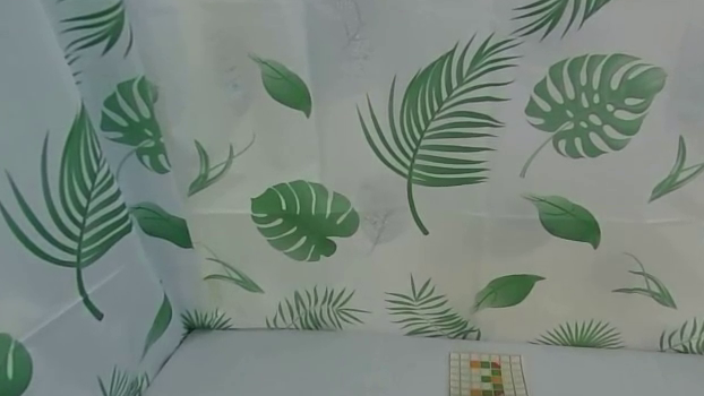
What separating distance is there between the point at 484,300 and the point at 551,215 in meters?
0.185

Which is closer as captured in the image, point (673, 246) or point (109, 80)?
point (109, 80)

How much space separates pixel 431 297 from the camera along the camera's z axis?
804 millimetres

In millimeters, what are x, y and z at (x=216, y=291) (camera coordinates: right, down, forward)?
(-202, 156, 834)

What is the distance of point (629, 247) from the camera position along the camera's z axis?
2.204ft

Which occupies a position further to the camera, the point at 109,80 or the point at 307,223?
the point at 307,223

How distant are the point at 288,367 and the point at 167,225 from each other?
27.8 centimetres

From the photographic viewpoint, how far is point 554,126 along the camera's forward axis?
0.614m

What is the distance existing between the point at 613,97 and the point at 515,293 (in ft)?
1.069

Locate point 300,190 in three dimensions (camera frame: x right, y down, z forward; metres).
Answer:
(-0.067, -0.011, 0.730)

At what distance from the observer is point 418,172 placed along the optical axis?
0.705 meters

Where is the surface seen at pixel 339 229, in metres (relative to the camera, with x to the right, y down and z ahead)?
(-0.016, 0.048, 0.746)

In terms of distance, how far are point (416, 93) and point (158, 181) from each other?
1.078 ft

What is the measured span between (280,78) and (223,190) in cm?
18.2

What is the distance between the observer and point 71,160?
493mm

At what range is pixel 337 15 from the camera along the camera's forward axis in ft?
2.059

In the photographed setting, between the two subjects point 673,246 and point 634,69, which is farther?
point 673,246

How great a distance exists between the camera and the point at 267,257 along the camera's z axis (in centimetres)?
79.5

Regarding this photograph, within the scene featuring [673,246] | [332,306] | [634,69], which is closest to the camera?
[634,69]

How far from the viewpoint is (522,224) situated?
27.13 inches

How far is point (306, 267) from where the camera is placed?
0.800 m

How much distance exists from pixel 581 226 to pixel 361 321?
1.212 ft

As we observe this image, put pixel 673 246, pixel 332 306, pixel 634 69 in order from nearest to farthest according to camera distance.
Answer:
pixel 634 69, pixel 673 246, pixel 332 306
